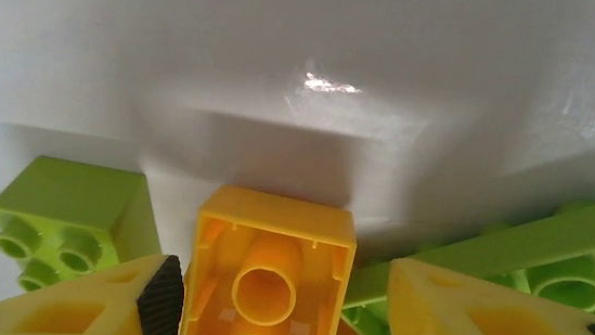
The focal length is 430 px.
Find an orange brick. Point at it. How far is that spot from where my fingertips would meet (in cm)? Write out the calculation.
Where the fingertips would meet: pixel (283, 275), depth ≈ 9.4 cm
Orange brick: pixel (269, 259), depth ≈ 8.7 cm
Forward = object depth - fingertip depth = 8.7 - 9.4 = -0.7 cm
Right of the fingertips ≈ -0.3 cm
Down from the fingertips ≈ -0.6 cm
Distance = √(forward² + right² + down²) = √((-0.7)² + (-0.3)² + (-0.6)²) = 1.0 cm
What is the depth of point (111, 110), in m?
0.099
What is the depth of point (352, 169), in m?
0.094
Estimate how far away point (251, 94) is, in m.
0.088
